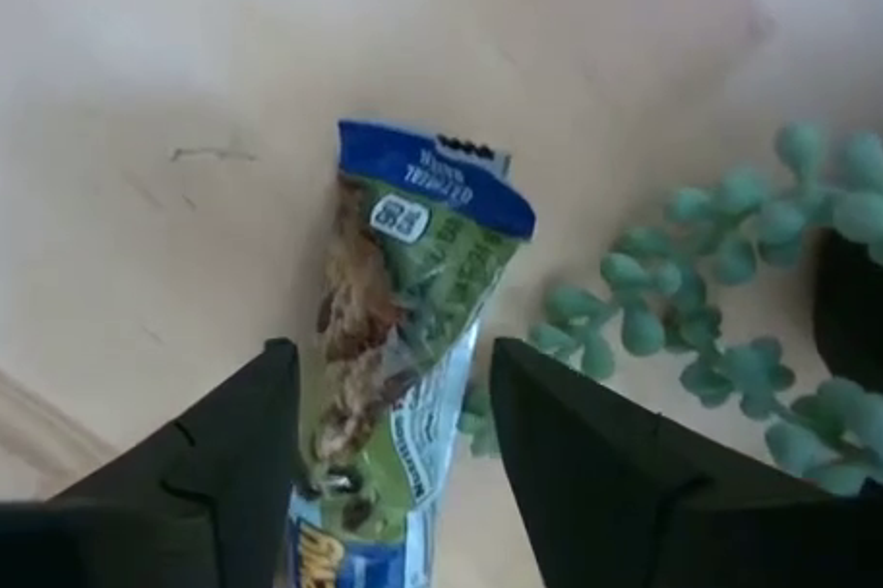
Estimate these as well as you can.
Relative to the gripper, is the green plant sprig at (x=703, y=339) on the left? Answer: no
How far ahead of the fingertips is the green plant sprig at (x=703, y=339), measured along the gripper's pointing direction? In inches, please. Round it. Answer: 1 inch
